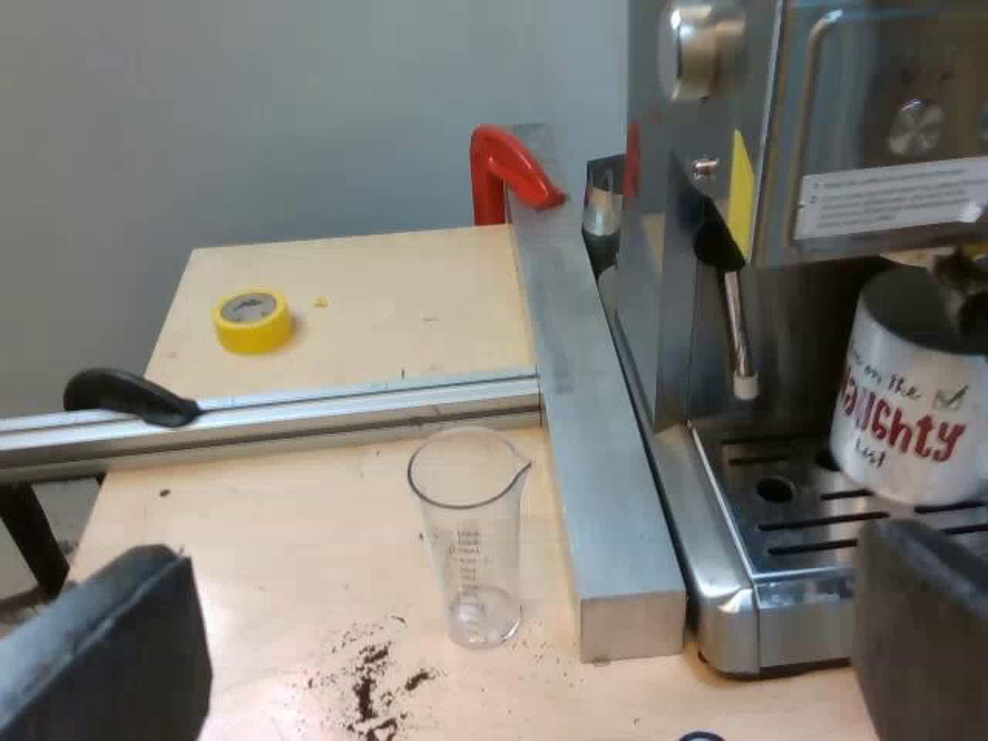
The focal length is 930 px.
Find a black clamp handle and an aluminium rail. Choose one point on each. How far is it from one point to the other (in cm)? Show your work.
Black clamp handle: pixel (131, 397), depth ≈ 61.4 cm
Aluminium rail: pixel (340, 405), depth ≈ 62.0 cm
Difference across the image ≈ 13.4 cm
Depth difference = 62.0 - 61.4 = 0.6 cm
Straight-line distance = √(difference across the image² + depth difference²) = √(13.4² + 0.6²) = 13.4 cm
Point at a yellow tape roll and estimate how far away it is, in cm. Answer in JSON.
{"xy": [252, 320], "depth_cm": 71.5}
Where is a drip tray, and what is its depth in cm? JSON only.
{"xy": [772, 533], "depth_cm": 46.6}
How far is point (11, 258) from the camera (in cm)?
98.0
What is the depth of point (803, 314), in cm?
49.3
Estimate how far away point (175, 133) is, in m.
0.916
